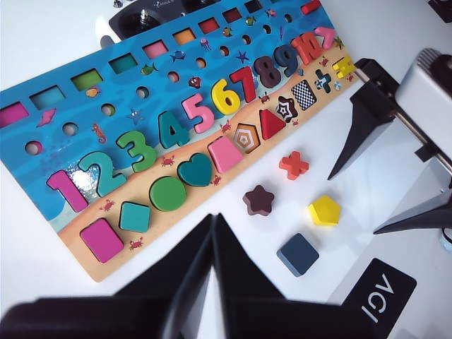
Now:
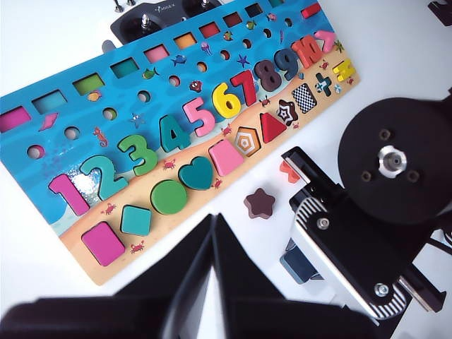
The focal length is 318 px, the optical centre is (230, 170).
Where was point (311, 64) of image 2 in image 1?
[310, 61]
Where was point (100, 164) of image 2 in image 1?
[99, 160]
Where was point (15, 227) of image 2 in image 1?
[13, 223]
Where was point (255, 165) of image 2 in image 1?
[254, 162]
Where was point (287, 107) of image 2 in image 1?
[287, 104]
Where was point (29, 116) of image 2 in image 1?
[27, 112]
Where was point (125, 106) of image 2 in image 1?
[123, 102]
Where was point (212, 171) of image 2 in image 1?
[212, 167]
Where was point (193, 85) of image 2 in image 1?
[192, 81]
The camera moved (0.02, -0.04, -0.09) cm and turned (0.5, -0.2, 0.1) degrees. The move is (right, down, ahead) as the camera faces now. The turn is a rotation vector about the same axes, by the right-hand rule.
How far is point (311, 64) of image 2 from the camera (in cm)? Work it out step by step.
In image 1: (310, 61)
Lens distortion: small
Corrected for the turn = (310, 61) rotated by (-0.5, 0.2, -0.1) degrees = (311, 64)
Parallax in x = 311 − 311 = 0 px, too small to triangulate
Estimated depth ≈ 42.9 cm
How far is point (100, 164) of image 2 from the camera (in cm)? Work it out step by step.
In image 1: (99, 160)
Lens distortion: small
Corrected for the turn = (99, 160) rotated by (-0.5, 0.2, -0.1) degrees = (100, 163)
Parallax in y = 163 − 164 = -1 px, too small to triangulate
Estimated depth ≈ 29.2 cm
